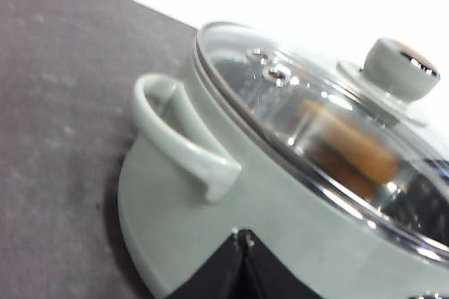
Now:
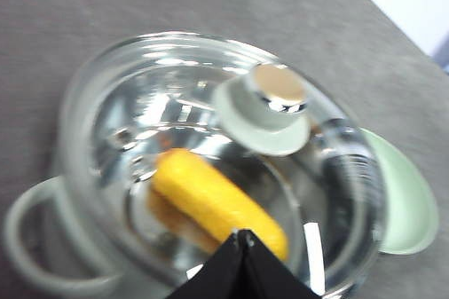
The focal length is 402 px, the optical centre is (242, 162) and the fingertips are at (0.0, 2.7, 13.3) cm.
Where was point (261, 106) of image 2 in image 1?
[401, 60]
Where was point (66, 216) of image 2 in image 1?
[186, 108]
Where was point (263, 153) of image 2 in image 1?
[394, 111]
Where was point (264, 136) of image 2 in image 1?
[392, 100]
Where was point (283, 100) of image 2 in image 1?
[421, 61]
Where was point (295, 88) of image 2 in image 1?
[428, 61]
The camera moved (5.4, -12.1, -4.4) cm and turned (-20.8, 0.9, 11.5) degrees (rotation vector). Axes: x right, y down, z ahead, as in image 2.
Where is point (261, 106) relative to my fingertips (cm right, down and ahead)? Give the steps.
Same point in image 1: (401, 60)
Lens distortion: small
Without the rotation = (401, 60) rotated by (20.8, -0.9, -11.5) degrees = (380, -156)
Disparity in y = -156 − 106 = -262 px
Pixels from centre = -156 − 162 = -318 px
Depth = (focal length × move down − pixels from centre × move ahead) ÷ disparity = (402 × (-12.1) − (-318) × (-4.4)) ÷ (-262) = (-4864.2 − 1399.2) ÷ (-262) = -6263.4 ÷ (-262) = 23.9 cm
Right of the camera = (x − centre x) × depth ÷ focal length = (261 − 242) × 23.9 ÷ 402 = 1.1 cm
Down from the camera = (y − centre y) × depth ÷ focal length = (106 − 162) × 23.9 ÷ 402 = -3.3 cm
From the fingertips = (right, down, depth) − fingertips = (1.1, -3.3, 23.9) − (0.0, 2.7, 13.3) = (1.1, -6.0, 10.6) cm
Between the fingers? no
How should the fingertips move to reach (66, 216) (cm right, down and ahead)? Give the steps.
Same point in image 1: (186, 108)
Lens distortion: small
Without the rotation = (186, 108) rotated by (20.8, -0.9, -11.5) degrees = (146, -40)
Disparity in y = -40 − 216 = -256 px
Pixels from centre = -40 − 162 = -202 px
Depth = (focal length × move down − pixels from centre × move ahead) ÷ disparity = (402 × (-12.1) − (-202) × (-4.4)) ÷ (-256) = (-4864.2 − 888.8) ÷ (-256) = -5753 ÷ (-256) = 22.5 cm
Right of the camera = (x − centre x) × depth ÷ focal length = (66 − 242) × 22.5 ÷ 402 = -9.9 cm
Down from the camera = (y − centre y) × depth ÷ focal length = (216 − 162) × 22.5 ÷ 402 = 3.0 cm
From the fingertips = (right, down, depth) − fingertips = (-9.9, 3.0, 22.5) − (0.0, 2.7, 13.3) = (-9.9, 0.3, 9.2) cm
Between the fingers? no
